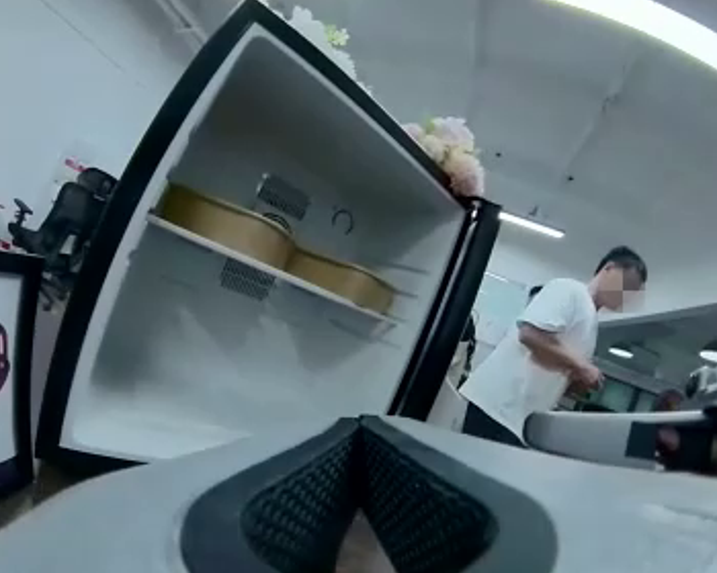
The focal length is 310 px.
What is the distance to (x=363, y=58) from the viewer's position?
3116 mm

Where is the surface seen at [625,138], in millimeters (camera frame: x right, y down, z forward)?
(2937, -1586, 2524)

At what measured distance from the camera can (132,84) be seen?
2.315 meters

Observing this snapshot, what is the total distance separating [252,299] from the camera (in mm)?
500

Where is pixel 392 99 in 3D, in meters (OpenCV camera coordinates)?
(0.445, -2.474, 3.649)

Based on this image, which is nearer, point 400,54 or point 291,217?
point 291,217

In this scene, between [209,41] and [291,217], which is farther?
[291,217]

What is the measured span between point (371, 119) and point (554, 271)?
507.3cm

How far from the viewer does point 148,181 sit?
208 millimetres

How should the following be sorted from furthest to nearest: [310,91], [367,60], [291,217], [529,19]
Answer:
[367,60]
[529,19]
[291,217]
[310,91]

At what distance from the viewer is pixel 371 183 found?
1.496 ft

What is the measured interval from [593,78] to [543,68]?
48.8 centimetres

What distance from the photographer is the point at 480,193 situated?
438mm

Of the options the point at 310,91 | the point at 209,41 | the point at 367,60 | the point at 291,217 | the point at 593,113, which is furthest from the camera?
the point at 367,60

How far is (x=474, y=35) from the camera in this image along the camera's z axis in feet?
7.533

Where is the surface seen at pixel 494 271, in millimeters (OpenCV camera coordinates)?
(2171, -230, 4680)

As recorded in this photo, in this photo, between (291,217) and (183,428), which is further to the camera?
(291,217)

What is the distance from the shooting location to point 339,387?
506 millimetres

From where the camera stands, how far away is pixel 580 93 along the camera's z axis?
7.714 feet

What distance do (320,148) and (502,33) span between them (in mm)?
3069

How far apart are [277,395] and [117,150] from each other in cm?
337.3

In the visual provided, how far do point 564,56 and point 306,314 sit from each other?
3.286 meters

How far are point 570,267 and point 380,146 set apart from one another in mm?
5143
